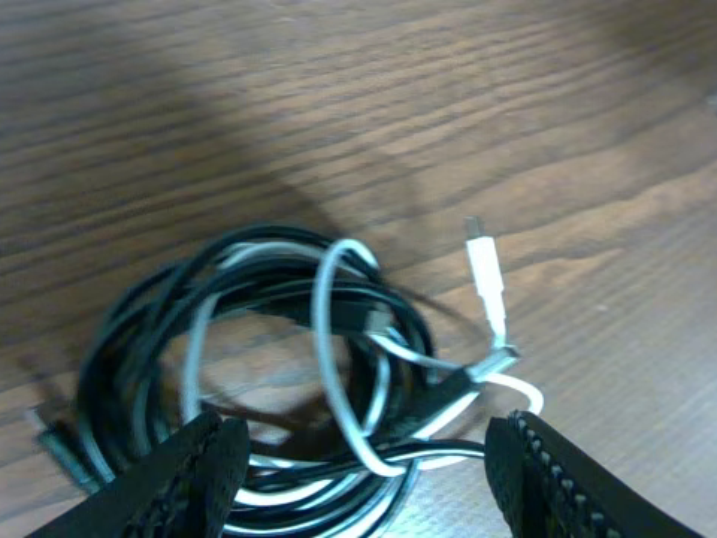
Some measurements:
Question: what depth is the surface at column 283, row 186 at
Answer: 17.6 centimeters.

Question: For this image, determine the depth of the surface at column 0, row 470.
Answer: 14.1 centimeters.

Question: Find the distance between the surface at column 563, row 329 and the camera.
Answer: 20.7 centimeters.

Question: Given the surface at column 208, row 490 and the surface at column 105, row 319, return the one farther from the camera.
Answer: The surface at column 105, row 319.

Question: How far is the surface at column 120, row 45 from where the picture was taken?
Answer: 16.5 centimeters.

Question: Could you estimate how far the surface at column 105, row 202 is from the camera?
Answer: 15.8 centimeters.

